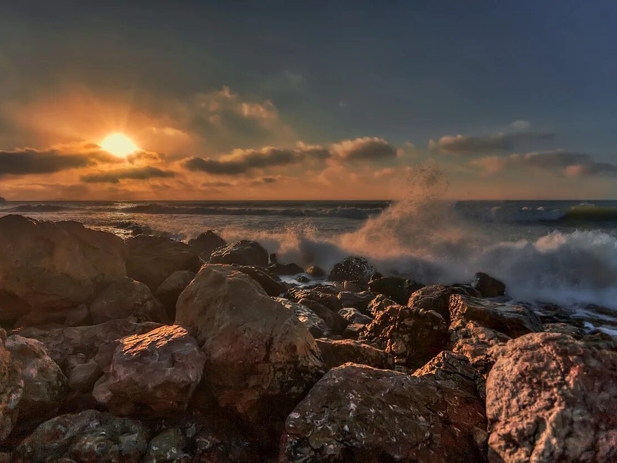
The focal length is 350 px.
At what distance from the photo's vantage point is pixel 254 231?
23.8m

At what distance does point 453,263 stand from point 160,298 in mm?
10881

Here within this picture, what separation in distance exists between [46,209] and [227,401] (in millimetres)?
71749

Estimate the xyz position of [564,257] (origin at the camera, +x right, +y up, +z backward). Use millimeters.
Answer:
(9223, -961, -13079)

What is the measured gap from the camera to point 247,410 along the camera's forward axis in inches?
126

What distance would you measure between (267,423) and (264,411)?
0.31 ft

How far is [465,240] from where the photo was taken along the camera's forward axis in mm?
14694

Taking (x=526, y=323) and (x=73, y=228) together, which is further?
(x=73, y=228)

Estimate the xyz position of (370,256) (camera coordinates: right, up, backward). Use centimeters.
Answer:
(259, -105, -1499)

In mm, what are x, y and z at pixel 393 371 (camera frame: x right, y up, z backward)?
(822, -1354, -3457)

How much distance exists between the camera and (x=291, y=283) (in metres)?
12.6

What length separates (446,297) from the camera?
729cm

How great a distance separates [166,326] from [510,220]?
129 feet

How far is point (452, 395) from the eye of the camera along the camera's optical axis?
314 cm

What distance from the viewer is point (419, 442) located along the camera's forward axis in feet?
8.91

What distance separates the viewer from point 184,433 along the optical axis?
302 centimetres

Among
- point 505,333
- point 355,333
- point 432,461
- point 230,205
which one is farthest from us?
point 230,205

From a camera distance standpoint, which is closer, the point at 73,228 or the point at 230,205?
the point at 73,228

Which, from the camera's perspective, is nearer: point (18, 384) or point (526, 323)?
point (18, 384)

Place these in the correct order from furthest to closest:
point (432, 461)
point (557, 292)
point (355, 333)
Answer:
1. point (557, 292)
2. point (355, 333)
3. point (432, 461)

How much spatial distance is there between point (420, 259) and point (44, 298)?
1205cm

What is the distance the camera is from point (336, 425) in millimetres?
2762

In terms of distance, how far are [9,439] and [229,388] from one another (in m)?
1.77
